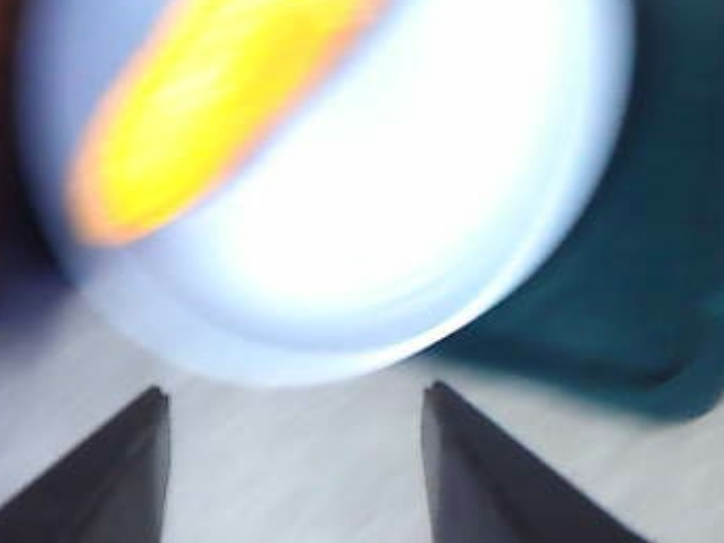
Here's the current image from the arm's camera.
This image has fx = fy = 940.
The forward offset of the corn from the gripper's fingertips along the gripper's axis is 0.172 meters.
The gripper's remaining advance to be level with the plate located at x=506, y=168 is 0.159 meters.
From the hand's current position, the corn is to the left.
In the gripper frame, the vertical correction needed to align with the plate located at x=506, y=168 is 0.024 meters down.
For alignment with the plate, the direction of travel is right.
